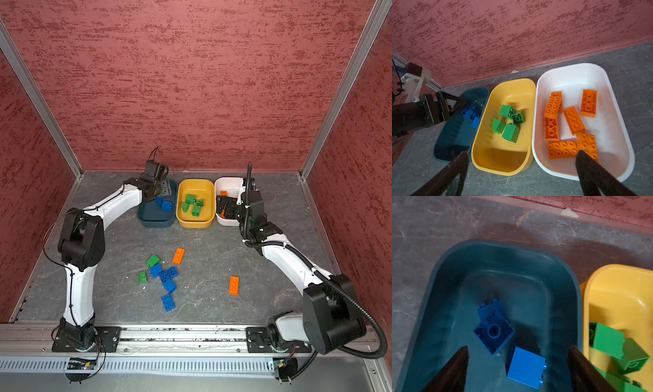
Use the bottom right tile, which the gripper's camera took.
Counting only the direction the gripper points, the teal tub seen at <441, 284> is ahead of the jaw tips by 74 mm.
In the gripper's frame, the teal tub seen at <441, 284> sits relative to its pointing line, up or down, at 9 mm up.
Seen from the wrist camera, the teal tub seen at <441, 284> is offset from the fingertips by 84 mm left.
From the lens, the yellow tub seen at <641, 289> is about 210 mm away.
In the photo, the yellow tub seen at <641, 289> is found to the right of the gripper.
